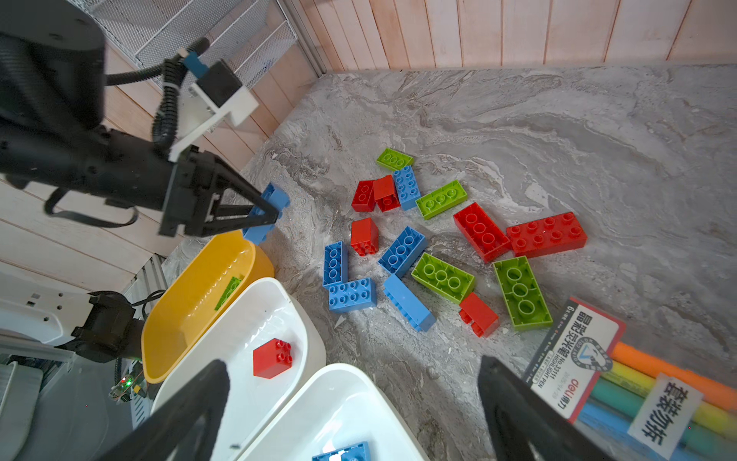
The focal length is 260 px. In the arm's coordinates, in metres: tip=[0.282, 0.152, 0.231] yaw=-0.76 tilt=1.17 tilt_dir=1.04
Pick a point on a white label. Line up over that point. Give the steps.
White label: pixel (648, 428)
Going straight down, the gripper lands at: (450, 408)
Gap right in the image ≈ 0.135 m
Gap up in the image ≈ -0.014 m
Image right, in the arm's axes = (cos(yaw), sin(yaw)) = (cos(-0.76), sin(-0.76)) = (0.725, -0.689)
Image up, in the arm's axes = (-sin(yaw), cos(yaw)) = (0.689, 0.725)
Move = gap right × image right + gap up × image up = 0.135 × (0.725, -0.689) + (-0.014) × (0.689, 0.725) = (0.088, -0.103) m
Goal = tip + move = (0.282, 0.152) + (0.088, -0.103) = (0.370, 0.049) m
Distance to move = √(0.088² + (-0.103)²) = 0.135 m
Already lined up (within 0.02 m)? 0.135 ≥ 0.02, so no
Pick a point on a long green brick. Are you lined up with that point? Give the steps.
Long green brick: pixel (526, 306)
Going straight down, the gripper lands at: (450, 408)
Gap right in the image ≈ 0.091 m
Gap up in the image ≈ 0.075 m
Image right, in the arm's axes = (cos(yaw), sin(yaw)) = (cos(-0.76), sin(-0.76)) = (0.725, -0.689)
Image up, in the arm's axes = (-sin(yaw), cos(yaw)) = (0.689, 0.725)
Move = gap right × image right + gap up × image up = 0.091 × (0.725, -0.689) + 0.075 × (0.689, 0.725) = (0.118, -0.008) m
Goal = tip + move = (0.282, 0.152) + (0.118, -0.008) = (0.400, 0.144) m
Distance to move = √(0.118² + (-0.008)²) = 0.118 m
Lined up (within 0.02 m)? 0.118 ≥ 0.02, so no
